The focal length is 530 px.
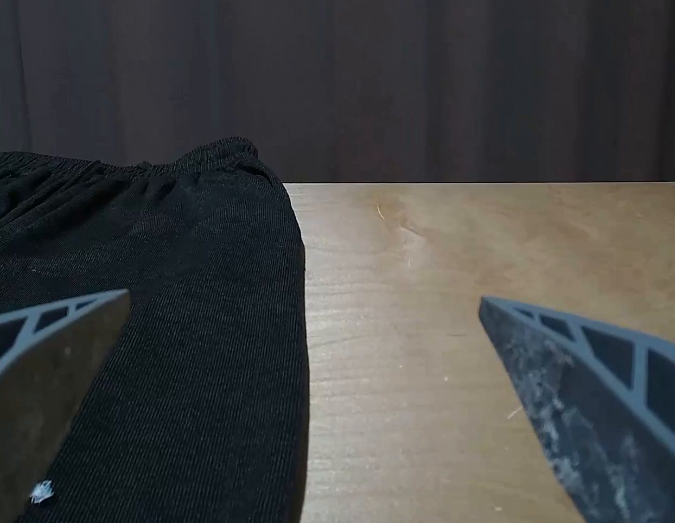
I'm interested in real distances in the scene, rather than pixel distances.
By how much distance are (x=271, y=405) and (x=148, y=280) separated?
14.4cm

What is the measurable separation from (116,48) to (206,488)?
1.11 meters

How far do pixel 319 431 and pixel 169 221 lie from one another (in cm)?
23.5

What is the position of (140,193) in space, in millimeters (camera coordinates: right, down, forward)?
(-178, -57, 463)

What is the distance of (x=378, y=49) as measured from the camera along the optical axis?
3.508ft

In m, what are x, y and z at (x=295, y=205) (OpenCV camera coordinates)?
(-0.037, -0.048, 0.478)

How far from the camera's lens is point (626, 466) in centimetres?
7.3

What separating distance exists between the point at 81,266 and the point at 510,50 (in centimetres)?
97.0

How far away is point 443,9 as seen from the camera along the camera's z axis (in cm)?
101.5

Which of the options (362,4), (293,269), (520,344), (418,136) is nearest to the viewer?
(520,344)

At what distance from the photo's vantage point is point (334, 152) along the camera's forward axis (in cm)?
117.5

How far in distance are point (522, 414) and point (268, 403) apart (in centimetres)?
11.2

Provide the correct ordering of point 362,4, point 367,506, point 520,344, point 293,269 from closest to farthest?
point 520,344 < point 367,506 < point 293,269 < point 362,4

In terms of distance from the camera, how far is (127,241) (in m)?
0.38

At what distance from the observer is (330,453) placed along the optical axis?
0.742ft

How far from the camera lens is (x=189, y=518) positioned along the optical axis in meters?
0.19

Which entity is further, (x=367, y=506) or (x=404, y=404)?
(x=404, y=404)

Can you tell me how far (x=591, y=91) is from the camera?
1.06 metres

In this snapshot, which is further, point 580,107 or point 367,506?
point 580,107

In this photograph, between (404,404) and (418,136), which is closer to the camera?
(404,404)

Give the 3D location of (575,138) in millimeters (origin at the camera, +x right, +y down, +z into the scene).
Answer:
(515, -251, 1105)

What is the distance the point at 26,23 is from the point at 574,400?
129.2 centimetres

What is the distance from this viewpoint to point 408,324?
0.31 metres
